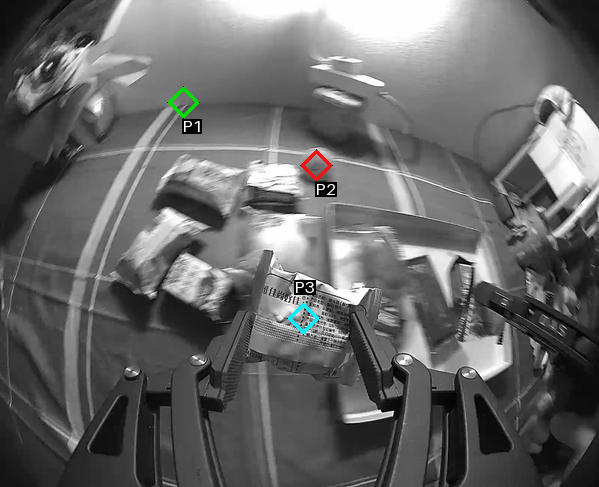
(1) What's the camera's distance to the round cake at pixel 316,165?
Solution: 29.9 centimetres
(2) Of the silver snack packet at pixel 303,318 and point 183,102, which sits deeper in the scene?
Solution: point 183,102
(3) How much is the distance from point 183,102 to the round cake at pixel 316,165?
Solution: 33.4 centimetres
